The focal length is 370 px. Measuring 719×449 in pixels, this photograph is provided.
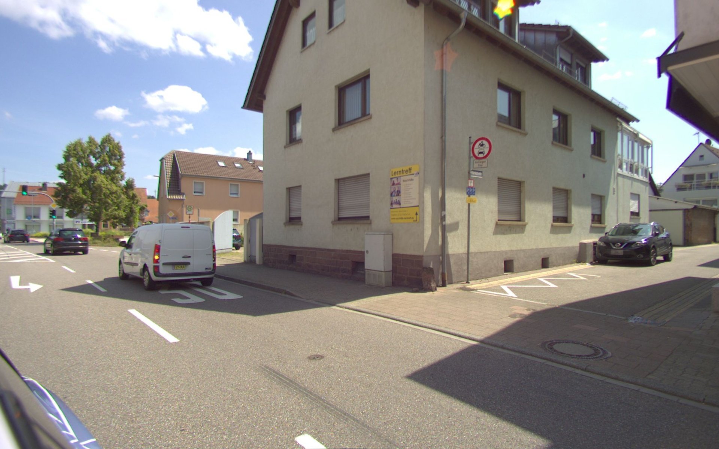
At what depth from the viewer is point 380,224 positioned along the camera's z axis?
1016 centimetres

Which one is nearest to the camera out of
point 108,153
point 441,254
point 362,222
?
point 441,254

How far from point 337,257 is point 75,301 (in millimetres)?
6605

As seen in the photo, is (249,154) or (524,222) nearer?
(524,222)

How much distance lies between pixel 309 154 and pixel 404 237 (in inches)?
209

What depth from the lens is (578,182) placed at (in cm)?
1483

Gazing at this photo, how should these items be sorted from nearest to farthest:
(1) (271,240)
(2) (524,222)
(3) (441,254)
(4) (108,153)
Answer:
(3) (441,254)
(2) (524,222)
(1) (271,240)
(4) (108,153)

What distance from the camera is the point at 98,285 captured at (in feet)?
35.2

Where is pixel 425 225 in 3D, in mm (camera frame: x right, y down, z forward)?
(1712, 47, 8961)

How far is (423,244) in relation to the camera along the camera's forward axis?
8979 millimetres

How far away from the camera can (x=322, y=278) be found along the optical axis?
38.5 feet

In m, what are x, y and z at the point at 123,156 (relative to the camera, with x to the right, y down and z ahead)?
(-24.56, -6.89, 39.85)

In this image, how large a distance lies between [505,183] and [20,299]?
42.0ft

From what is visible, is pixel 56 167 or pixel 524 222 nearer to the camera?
pixel 524 222

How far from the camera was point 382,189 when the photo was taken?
10.2 m

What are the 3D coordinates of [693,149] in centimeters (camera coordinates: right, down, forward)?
(3460, -734, 3806)

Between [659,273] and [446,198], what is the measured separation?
7.57 meters

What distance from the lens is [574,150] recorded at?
14.6 metres

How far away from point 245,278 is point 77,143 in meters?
36.1

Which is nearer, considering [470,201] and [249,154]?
[470,201]

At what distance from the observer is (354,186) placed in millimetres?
11311

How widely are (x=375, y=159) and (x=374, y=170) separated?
0.90ft

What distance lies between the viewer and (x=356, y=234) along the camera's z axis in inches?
432
